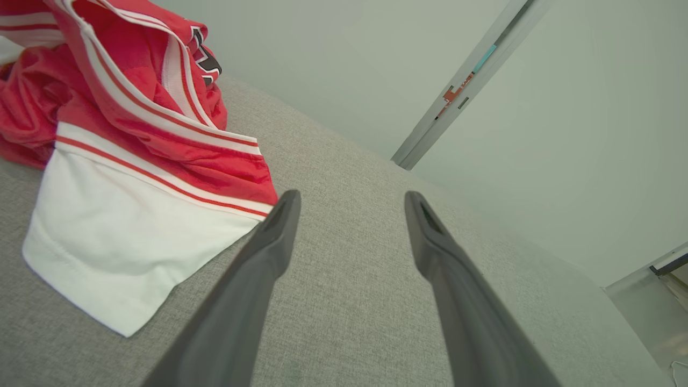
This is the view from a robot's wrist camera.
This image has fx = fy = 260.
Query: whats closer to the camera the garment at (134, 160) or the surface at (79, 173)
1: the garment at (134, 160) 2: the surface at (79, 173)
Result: 2
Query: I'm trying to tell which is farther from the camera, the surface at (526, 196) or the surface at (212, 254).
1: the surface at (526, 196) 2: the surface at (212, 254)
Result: 1
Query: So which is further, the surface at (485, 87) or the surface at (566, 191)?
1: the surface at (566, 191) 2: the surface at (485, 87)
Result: 1
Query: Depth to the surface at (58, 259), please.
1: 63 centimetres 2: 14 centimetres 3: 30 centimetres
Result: 2
